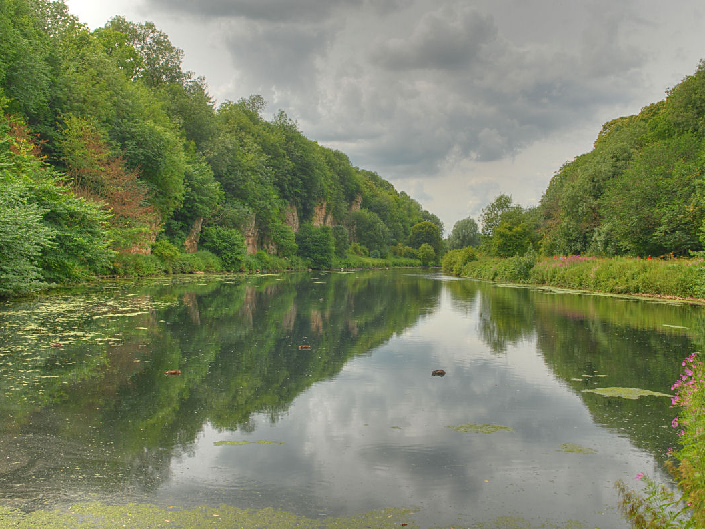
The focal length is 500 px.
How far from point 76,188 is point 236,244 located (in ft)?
69.6

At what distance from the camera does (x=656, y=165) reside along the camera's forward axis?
2747 cm

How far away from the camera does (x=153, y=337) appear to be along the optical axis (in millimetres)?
9658

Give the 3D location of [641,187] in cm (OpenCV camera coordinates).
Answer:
(1525, -407, 2624)

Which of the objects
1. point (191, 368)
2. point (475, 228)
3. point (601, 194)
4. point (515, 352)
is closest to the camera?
point (191, 368)

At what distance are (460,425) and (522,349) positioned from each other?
4975 millimetres

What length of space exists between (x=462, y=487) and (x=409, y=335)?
296 inches

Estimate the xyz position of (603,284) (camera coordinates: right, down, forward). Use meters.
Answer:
(12.23, 0.98, 24.34)

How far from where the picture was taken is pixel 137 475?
150 inches

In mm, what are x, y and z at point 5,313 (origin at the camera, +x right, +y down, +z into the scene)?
(-7820, 1098, 11548)

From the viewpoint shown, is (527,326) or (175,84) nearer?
(527,326)

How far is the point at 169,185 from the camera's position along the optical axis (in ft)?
112

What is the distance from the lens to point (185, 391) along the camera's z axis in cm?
611

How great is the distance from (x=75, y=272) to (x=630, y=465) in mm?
17802

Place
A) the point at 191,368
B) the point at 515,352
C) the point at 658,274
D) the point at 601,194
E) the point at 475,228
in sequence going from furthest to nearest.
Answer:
1. the point at 475,228
2. the point at 601,194
3. the point at 658,274
4. the point at 515,352
5. the point at 191,368

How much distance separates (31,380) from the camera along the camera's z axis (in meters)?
6.29

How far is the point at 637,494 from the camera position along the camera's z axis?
302 centimetres

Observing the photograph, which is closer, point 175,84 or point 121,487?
point 121,487

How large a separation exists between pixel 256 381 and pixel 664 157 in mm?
28429

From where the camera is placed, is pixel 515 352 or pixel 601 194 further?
pixel 601 194

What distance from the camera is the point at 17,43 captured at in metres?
24.1

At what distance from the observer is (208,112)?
5040 centimetres

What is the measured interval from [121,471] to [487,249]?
51541 millimetres
